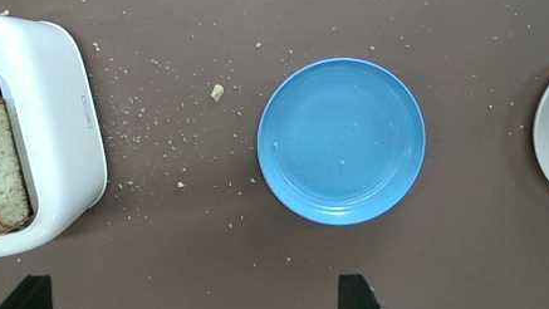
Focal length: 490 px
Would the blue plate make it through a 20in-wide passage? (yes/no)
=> Yes.
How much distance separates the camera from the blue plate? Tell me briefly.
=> Around 23.0in.
